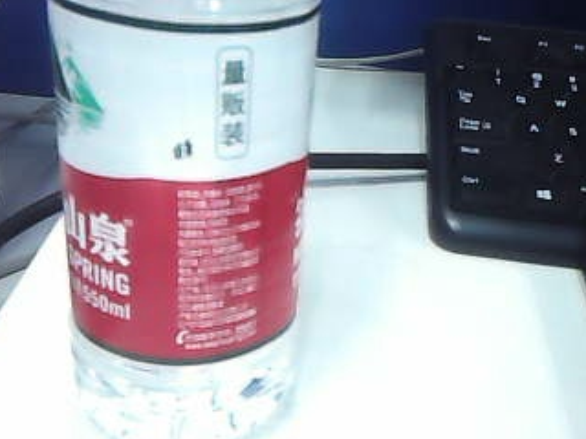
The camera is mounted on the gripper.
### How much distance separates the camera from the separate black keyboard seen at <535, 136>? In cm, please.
The depth is 37.3 cm.

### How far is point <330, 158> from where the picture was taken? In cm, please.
Looks like 40.2 cm.

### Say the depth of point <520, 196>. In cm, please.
About 34.9 cm from the camera.

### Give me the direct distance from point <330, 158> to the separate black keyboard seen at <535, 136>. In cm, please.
It's about 9.9 cm.

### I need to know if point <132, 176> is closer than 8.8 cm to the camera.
No

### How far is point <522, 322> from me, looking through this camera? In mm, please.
Roughly 309 mm from the viewpoint.

